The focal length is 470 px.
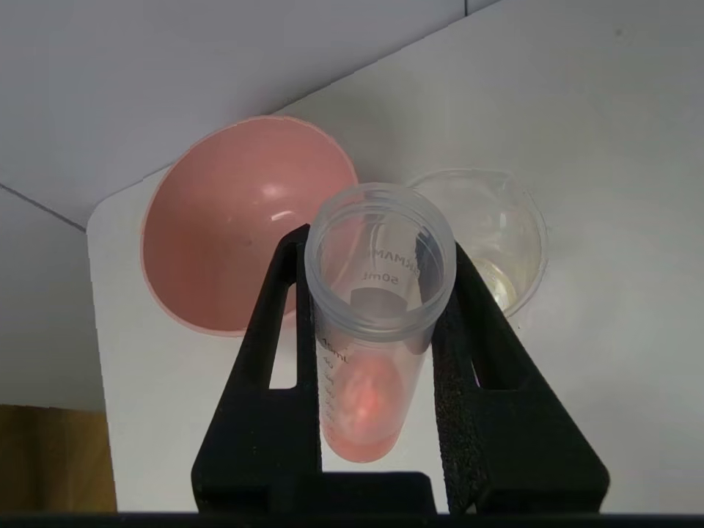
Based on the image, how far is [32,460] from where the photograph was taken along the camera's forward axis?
1.238 metres

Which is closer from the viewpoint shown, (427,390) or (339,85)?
(427,390)

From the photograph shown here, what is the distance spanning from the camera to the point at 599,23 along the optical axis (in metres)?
0.363

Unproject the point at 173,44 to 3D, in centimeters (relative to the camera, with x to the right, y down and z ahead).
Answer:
(-12.7, -15.6, 32.7)

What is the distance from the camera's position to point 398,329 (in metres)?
0.097

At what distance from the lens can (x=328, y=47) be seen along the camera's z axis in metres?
0.382

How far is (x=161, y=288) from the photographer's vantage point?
29.9 centimetres

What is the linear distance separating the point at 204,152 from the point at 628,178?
0.289 m

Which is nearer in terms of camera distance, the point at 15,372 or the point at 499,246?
the point at 499,246

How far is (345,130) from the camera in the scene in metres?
0.390

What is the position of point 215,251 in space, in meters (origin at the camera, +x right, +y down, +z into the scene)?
(-0.105, -0.010, 0.358)

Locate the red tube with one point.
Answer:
(375,309)

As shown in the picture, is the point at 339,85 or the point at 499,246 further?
the point at 339,85

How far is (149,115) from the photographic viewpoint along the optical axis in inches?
14.66

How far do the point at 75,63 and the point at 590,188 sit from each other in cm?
35.9

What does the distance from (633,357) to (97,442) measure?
1308 millimetres

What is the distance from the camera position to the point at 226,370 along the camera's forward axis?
0.351 metres

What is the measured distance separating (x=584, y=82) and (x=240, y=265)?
0.287m
